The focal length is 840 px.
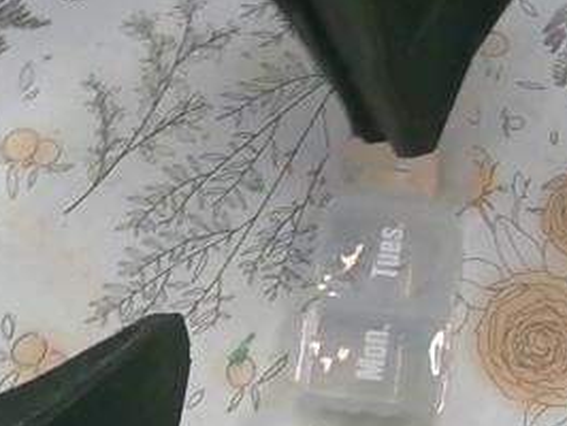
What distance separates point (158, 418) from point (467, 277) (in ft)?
0.44

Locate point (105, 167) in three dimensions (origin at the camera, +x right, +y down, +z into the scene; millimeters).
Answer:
(-52, -13, 258)

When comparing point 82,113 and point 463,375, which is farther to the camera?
point 82,113

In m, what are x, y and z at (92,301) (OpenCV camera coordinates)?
(-0.053, 0.025, 0.247)

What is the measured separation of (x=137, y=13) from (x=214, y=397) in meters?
0.12

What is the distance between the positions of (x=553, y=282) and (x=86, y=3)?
16.8 centimetres

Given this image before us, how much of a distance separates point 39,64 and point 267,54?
6.8 centimetres

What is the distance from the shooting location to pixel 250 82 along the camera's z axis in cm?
26.5

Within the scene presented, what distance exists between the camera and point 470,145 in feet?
0.85

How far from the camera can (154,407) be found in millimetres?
137

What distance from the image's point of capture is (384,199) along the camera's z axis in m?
0.25

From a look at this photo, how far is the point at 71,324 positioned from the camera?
0.803 feet

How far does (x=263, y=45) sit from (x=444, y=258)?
88 mm

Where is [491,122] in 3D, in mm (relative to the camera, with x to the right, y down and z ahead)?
(66, -29, 261)

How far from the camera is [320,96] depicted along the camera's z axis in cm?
26.4

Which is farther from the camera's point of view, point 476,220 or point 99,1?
point 99,1

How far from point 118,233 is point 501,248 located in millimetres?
114

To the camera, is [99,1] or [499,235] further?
[99,1]

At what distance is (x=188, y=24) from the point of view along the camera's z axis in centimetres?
27.1

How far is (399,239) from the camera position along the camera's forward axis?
0.817 feet

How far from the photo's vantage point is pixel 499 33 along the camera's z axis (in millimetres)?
270
